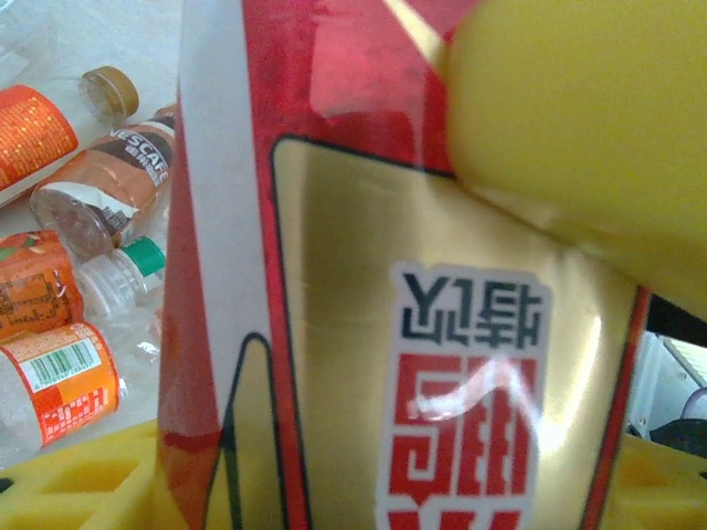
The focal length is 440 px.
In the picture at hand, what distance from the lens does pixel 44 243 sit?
0.240 m

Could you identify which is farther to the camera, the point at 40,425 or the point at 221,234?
the point at 40,425

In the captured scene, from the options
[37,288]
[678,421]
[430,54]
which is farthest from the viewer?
[678,421]

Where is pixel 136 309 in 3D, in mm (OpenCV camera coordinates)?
(-134, 27, 274)

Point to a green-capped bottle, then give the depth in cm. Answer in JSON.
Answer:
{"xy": [127, 271], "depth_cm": 26.9}

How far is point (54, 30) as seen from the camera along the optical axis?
37.2 cm

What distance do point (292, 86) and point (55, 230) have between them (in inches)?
10.69

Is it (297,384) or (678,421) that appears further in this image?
(678,421)

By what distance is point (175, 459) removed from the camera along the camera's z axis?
0.059 m

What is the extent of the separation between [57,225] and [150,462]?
0.252 metres

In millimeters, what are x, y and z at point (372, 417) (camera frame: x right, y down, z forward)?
(3, 17, 49)

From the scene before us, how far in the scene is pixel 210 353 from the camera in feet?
0.175

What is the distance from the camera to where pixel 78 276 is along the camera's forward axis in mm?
249

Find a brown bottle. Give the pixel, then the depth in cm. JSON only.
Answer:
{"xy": [105, 193], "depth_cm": 26.9}

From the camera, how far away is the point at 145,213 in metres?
0.301

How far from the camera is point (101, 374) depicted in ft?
0.752

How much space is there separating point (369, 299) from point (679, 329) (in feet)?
0.277

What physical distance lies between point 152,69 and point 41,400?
32.2 cm

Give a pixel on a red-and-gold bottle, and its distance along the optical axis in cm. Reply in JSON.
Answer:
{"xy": [363, 331], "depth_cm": 4.9}

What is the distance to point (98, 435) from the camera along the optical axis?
10.38 inches
